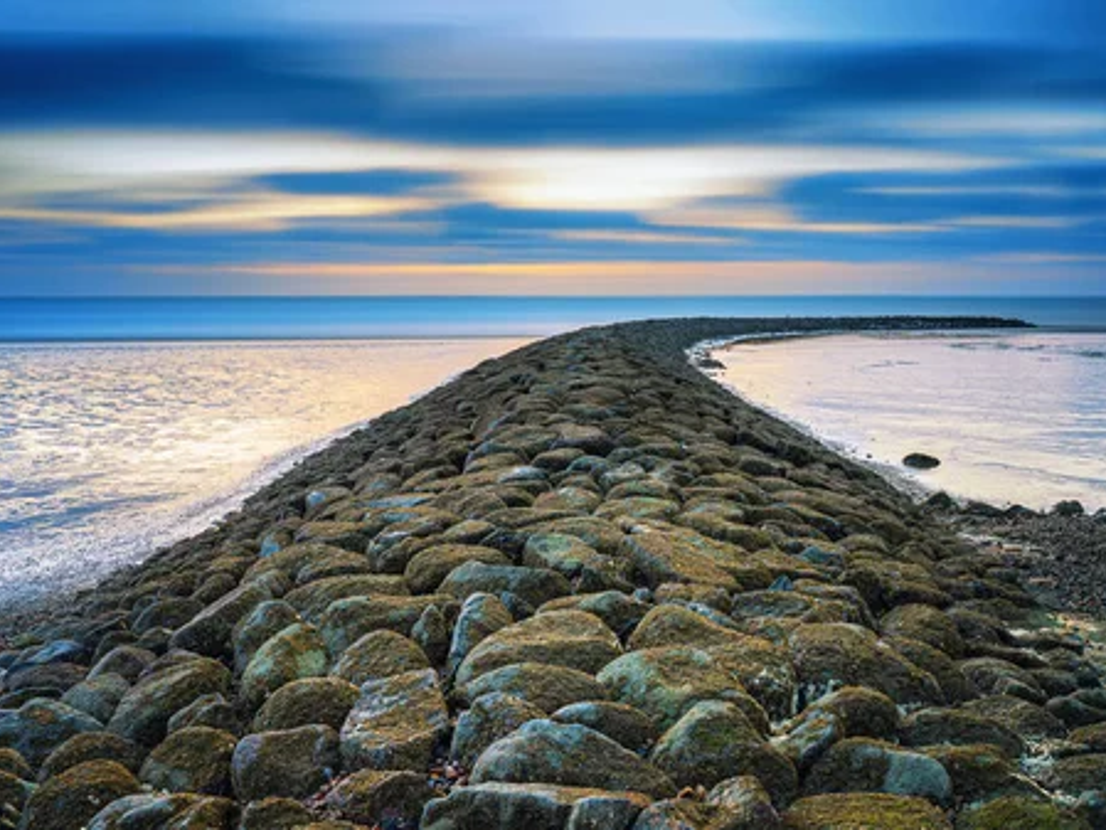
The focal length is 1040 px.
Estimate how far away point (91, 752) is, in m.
3.828
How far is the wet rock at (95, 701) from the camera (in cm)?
444.1
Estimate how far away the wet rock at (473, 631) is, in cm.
437.9
